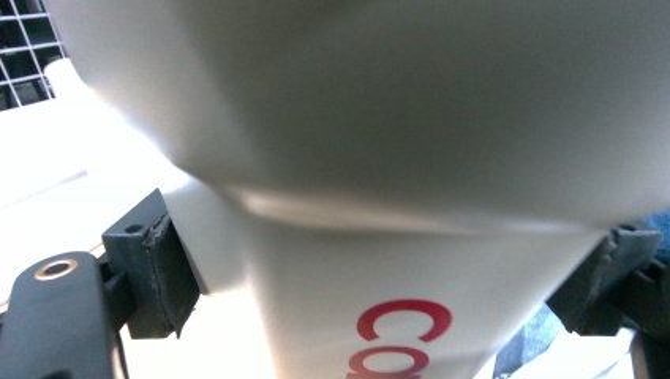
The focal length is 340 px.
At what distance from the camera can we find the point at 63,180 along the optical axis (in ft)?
1.023

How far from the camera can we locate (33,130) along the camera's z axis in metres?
0.393

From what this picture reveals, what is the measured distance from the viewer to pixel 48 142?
375 mm

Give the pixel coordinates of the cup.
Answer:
[395, 158]

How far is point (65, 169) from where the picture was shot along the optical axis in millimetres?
324

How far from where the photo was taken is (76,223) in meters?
0.274

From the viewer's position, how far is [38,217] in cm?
27.5

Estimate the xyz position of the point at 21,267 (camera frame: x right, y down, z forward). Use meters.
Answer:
(-0.218, 0.054, 0.237)

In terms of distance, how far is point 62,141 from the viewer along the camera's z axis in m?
0.362

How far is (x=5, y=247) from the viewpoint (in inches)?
9.76
